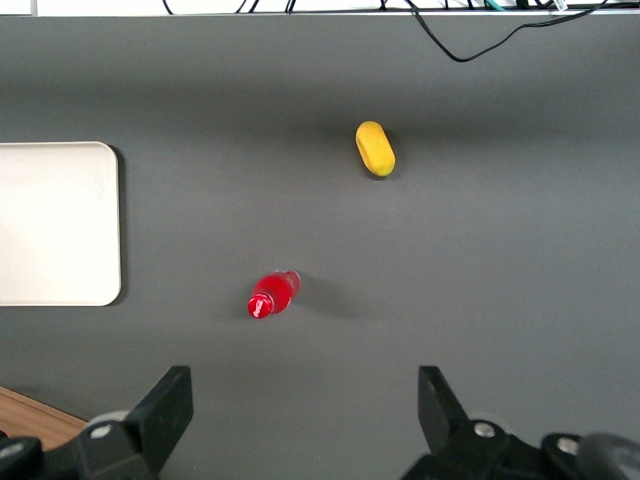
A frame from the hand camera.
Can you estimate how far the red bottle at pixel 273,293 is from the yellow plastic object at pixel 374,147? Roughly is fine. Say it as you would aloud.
twenty-five centimetres
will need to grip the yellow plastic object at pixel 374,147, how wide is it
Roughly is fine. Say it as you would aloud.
four centimetres
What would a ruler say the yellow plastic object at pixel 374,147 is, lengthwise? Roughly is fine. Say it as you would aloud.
eight centimetres
